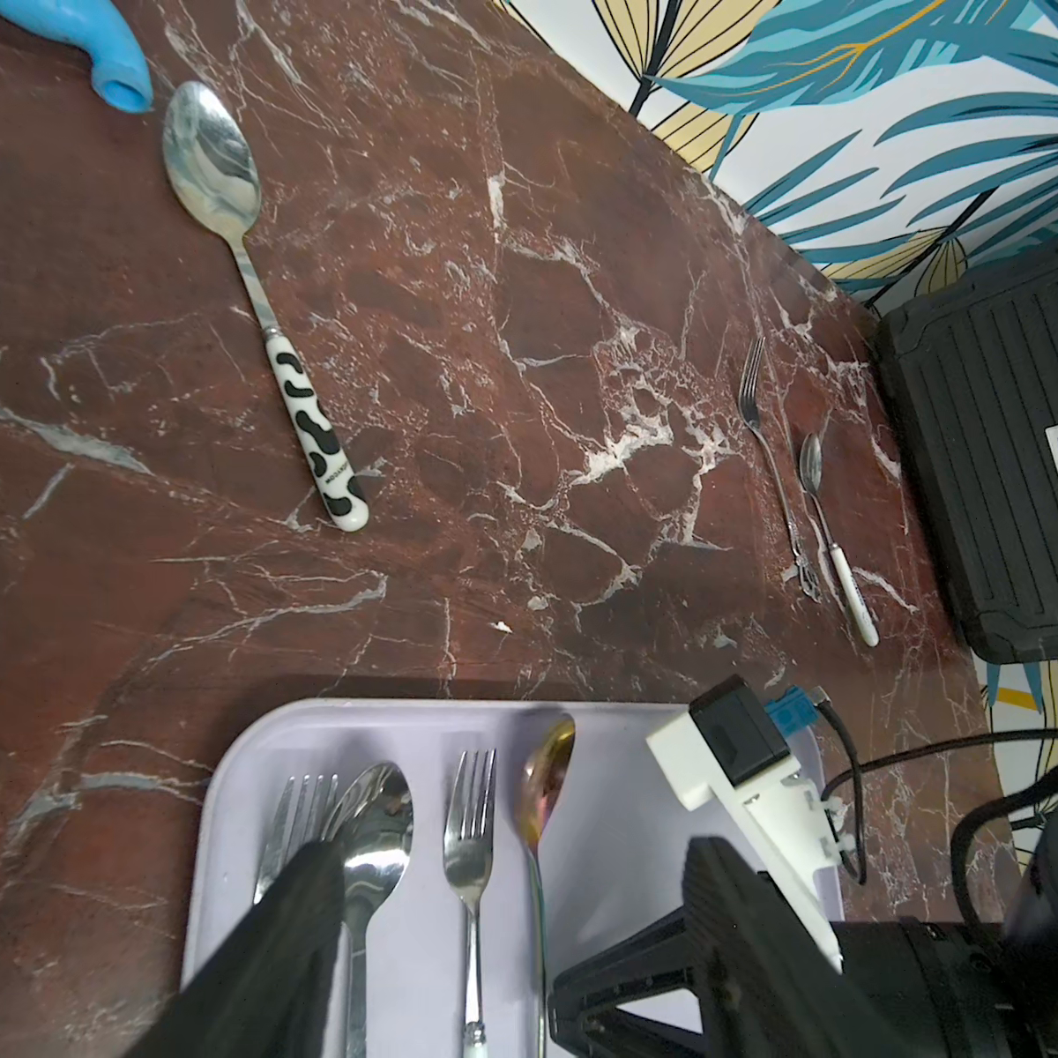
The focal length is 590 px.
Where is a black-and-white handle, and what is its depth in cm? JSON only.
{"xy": [334, 475], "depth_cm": 24.4}
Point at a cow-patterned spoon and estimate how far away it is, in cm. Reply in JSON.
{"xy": [205, 148], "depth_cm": 24.0}
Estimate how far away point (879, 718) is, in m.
0.497
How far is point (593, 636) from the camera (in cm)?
32.7
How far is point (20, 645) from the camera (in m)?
0.183
